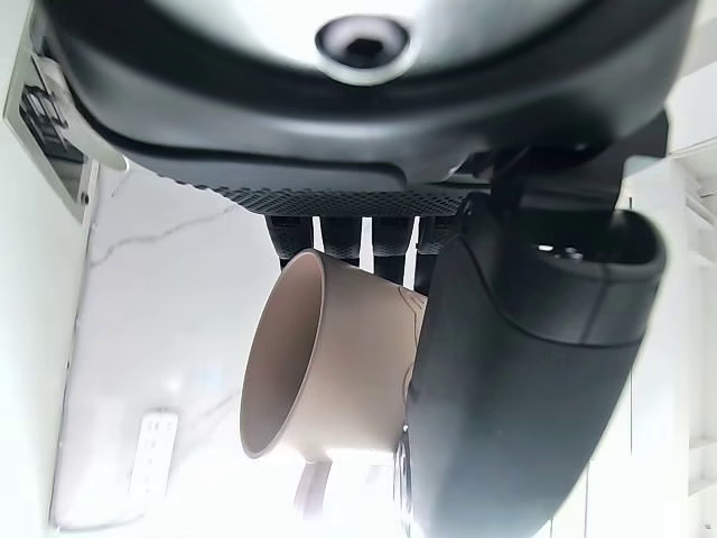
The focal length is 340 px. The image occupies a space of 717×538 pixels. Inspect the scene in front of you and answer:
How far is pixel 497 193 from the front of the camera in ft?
0.190

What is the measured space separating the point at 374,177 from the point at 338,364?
0.059 m

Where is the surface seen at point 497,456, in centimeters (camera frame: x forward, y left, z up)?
(6.7, -2.5, -3.5)

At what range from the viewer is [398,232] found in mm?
144

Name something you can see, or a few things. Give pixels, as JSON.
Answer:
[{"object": "mug", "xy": [324, 380]}]

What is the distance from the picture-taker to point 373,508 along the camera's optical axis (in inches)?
6.85

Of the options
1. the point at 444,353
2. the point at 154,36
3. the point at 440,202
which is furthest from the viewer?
the point at 440,202

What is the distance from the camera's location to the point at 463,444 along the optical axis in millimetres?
69

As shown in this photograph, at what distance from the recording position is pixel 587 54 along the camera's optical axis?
42mm

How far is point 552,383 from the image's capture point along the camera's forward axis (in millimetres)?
60

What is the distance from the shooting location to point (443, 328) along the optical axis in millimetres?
68

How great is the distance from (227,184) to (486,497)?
3.27 inches

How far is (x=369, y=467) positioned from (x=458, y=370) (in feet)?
0.192

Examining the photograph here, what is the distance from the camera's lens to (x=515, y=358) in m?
0.058

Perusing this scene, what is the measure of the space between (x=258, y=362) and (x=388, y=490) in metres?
0.080

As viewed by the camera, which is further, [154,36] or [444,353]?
[444,353]

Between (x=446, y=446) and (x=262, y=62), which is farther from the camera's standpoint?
(x=446, y=446)

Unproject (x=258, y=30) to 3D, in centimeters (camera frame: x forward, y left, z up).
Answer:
(4.2, 1.4, 3.1)
